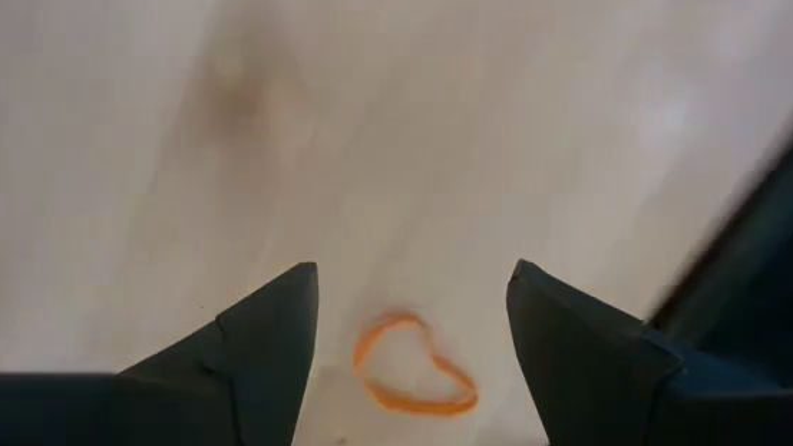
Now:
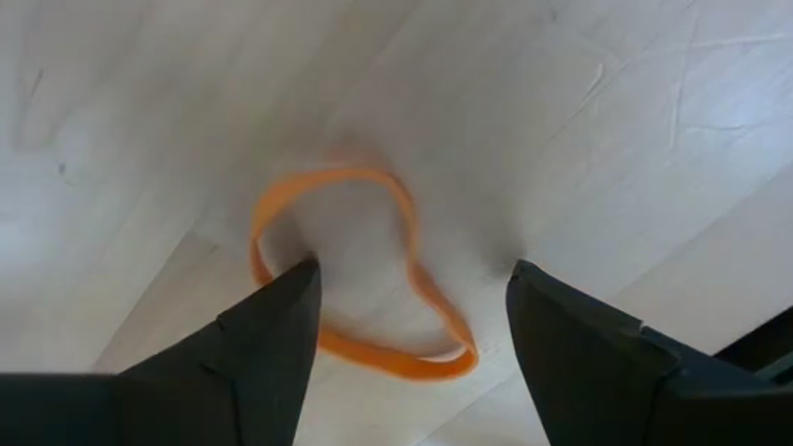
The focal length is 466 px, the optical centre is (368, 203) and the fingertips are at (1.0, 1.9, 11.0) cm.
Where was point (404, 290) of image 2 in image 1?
[431, 370]
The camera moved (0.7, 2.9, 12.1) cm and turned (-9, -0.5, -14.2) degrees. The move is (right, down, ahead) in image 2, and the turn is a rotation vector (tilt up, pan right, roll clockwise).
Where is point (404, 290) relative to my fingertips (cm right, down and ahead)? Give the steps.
In image 1: (431, 370)
Lens distortion: small
With the camera's turn undone = (431, 370) rotated by (9, 0.5, 14.2) degrees = (400, 302)
Disparity in y = 302 - 290 = 12 px
Pixels from centre = 302 - 203 = 99 px
Depth = (focal length * move down - pixels from centre * move ahead) / disparity = (466 * 2.9 - 99 * 12.1) / 12 = (1351.4 - 1197.9) / 12 = 153.5 / 12 = 12.8 cm
Right of the camera = (x - centre x) * depth / focal length = (404 - 368) * 12.8 / 466 = 1.0 cm
Down from the camera = (y - centre y) * depth / focal length = (290 - 203) * 12.8 / 466 = 2.4 cm
From the fingertips = (right, down, depth) - fingertips = (1.0, 2.4, 12.8) - (1.0, 1.9, 11.0) = (0.0, 0.5, 1.8) cm
Would closing now pinch that exact spot? maybe
